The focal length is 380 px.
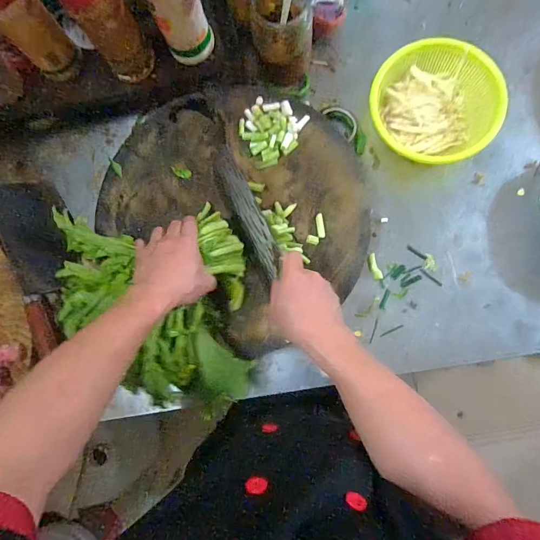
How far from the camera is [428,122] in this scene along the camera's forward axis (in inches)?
22.53

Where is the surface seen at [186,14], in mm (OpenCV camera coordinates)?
(-104, -321, 474)

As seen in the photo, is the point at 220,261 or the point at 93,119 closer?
the point at 220,261

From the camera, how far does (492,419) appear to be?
1338 millimetres

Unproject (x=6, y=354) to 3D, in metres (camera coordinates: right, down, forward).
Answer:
(-0.352, 0.113, 0.503)

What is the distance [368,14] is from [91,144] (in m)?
0.509

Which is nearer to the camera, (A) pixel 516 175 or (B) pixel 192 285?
(B) pixel 192 285

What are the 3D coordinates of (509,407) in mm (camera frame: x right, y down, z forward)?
(840, 480, 1318)

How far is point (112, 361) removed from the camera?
372mm

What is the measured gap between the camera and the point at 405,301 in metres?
0.566

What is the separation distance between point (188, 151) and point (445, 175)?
0.397 meters

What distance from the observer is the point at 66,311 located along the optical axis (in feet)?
1.656

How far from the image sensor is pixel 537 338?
1.796ft

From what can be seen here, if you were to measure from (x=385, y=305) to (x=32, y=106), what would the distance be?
64.0 centimetres

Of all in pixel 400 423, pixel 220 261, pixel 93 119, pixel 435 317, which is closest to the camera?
pixel 400 423

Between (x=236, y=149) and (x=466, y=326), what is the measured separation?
0.433 m

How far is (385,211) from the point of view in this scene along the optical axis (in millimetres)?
578

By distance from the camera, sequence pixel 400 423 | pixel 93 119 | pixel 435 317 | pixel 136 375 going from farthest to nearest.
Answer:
pixel 93 119, pixel 435 317, pixel 136 375, pixel 400 423

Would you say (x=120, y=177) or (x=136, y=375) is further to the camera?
(x=120, y=177)

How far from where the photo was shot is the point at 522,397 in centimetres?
131.1

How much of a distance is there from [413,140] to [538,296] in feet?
0.958

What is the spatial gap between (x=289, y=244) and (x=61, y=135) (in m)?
0.440

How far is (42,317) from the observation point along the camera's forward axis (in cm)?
51.9
